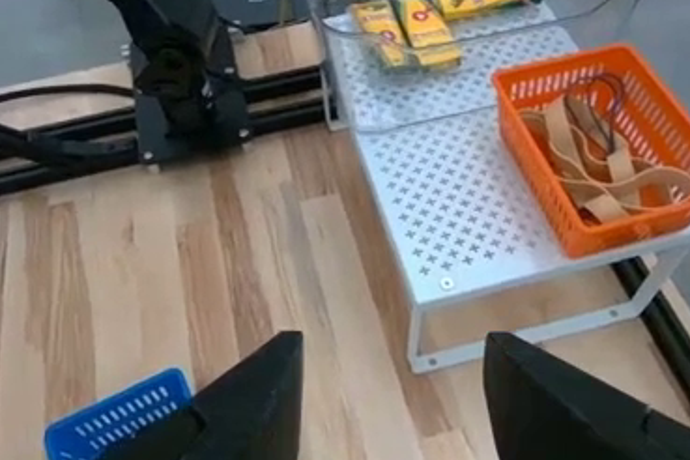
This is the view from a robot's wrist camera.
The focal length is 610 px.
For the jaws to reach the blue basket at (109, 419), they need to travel 195 mm left, 239 mm down and 311 mm forward.
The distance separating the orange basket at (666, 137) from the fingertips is 410 mm.
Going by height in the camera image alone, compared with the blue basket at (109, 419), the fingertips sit higher.
